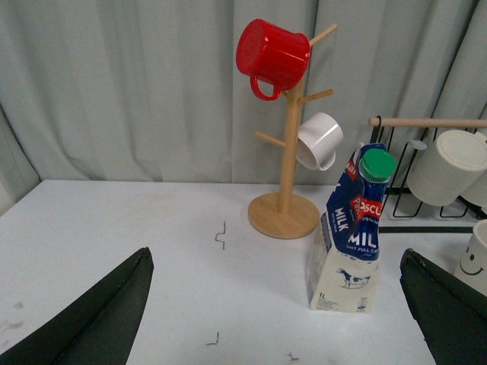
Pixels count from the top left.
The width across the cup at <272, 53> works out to 87 mm.
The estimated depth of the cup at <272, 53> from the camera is 349 mm.
